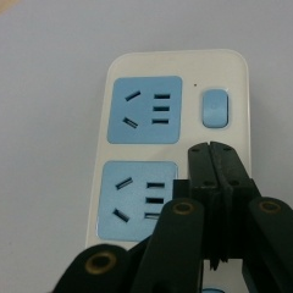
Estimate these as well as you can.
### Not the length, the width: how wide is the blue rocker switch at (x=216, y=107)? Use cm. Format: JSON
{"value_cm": 1.1}

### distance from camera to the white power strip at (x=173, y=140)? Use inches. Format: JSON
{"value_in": 4.7}

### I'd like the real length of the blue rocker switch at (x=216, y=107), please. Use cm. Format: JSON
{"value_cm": 1.8}

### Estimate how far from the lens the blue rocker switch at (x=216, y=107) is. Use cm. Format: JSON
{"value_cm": 11.9}

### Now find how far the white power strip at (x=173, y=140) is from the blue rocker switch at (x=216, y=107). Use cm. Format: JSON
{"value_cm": 2.4}

